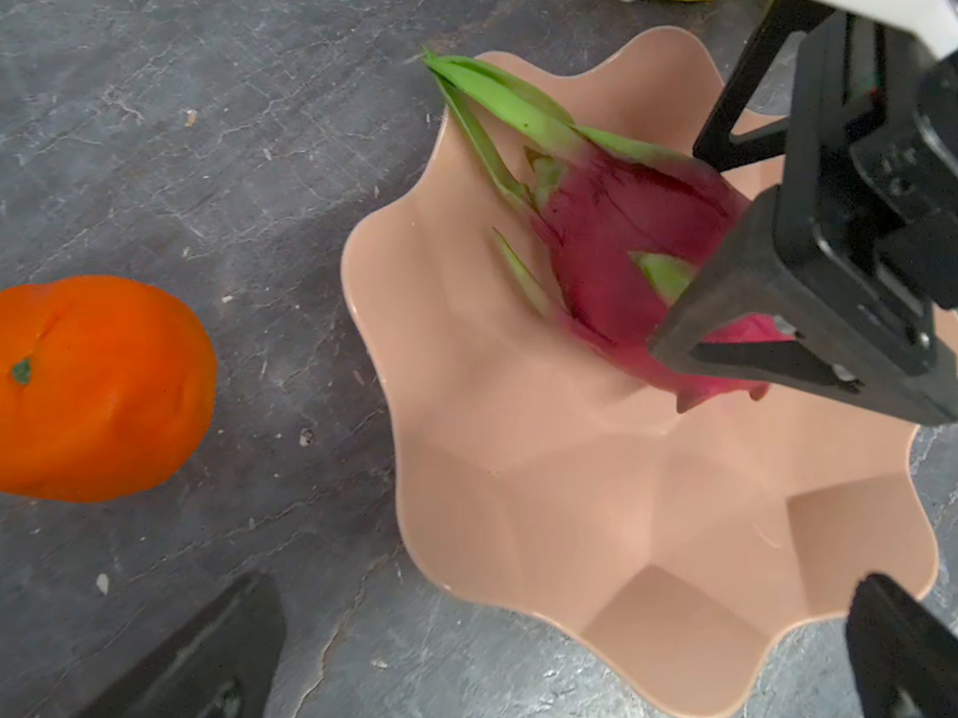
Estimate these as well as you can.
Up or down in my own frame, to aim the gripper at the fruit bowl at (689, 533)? You'd move down.
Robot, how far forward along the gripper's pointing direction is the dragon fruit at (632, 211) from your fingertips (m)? Looks like 0.144 m.
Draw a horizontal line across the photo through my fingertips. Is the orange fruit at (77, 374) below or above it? In the photo, the orange fruit at (77, 374) is above the fingertips.
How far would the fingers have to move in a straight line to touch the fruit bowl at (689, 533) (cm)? My estimate: 16.0 cm.
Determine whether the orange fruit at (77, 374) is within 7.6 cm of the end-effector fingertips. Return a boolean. false
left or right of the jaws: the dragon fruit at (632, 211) Right!
